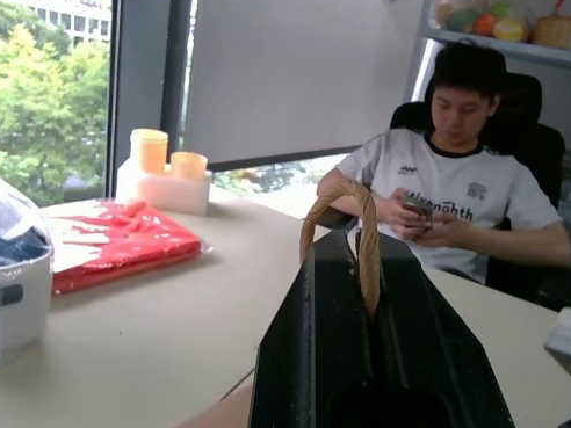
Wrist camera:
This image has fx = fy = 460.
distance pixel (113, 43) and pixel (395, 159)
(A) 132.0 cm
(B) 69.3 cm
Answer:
B
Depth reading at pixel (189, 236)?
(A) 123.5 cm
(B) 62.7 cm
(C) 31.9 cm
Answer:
B
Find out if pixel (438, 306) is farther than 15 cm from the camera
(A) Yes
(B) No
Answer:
B
